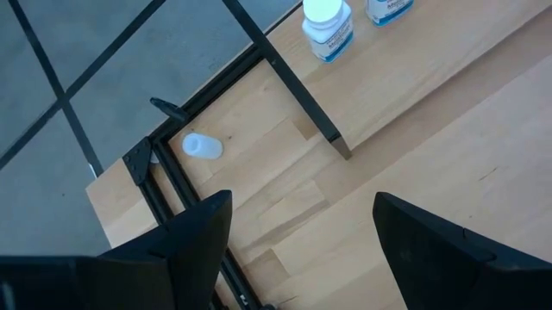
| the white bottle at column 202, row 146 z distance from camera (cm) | 39 |
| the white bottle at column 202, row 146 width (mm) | 31 |
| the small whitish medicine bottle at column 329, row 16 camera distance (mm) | 276 |
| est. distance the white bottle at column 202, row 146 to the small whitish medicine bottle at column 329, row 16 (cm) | 23 |
